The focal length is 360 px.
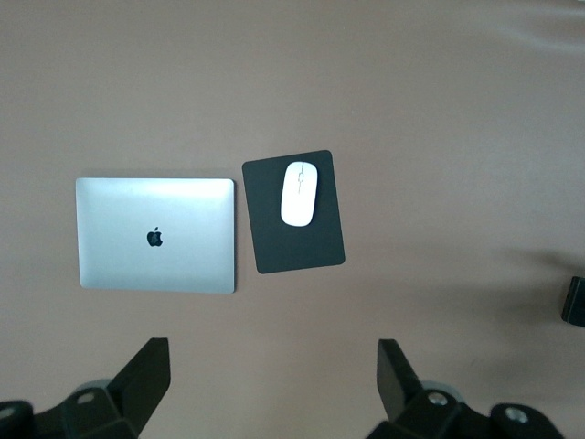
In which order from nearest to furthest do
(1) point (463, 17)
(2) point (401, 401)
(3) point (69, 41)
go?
(2) point (401, 401) → (1) point (463, 17) → (3) point (69, 41)

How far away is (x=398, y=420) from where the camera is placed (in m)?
0.09

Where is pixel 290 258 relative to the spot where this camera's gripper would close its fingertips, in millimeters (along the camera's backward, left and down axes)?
(-487, -1, 2)

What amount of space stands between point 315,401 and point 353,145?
484 millimetres

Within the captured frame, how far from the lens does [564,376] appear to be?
0.64 m

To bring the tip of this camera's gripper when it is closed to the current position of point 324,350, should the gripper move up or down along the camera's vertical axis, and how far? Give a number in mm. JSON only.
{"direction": "down", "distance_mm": 176}

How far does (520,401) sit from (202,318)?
0.61 m

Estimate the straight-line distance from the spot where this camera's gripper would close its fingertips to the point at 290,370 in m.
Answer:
0.55

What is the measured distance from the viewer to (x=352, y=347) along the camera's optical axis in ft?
2.16

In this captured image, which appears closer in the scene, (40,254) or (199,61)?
(199,61)

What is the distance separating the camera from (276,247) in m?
0.65

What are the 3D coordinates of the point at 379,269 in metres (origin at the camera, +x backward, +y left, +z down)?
(-0.643, -0.153, 0.083)

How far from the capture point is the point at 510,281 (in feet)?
2.06

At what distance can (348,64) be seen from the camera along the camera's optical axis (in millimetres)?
617

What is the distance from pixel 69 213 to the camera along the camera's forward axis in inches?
26.50

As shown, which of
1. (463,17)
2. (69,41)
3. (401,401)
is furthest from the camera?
(69,41)

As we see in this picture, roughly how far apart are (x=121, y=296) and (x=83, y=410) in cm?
65.0

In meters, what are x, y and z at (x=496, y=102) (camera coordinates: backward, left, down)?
(-0.606, -0.348, -0.208)

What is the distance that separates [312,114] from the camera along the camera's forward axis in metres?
0.63

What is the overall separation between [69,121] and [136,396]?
0.70m

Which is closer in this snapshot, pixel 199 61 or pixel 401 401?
pixel 401 401

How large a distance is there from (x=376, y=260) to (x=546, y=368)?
1.201ft

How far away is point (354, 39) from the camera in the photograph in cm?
61.4

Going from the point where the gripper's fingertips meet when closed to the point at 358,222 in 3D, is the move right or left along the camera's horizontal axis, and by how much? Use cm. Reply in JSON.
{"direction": "right", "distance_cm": 12.4}

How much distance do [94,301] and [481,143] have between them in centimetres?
77.5

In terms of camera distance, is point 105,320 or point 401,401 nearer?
point 401,401

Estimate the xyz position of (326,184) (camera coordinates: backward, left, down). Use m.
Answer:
(-0.636, -0.056, -0.070)
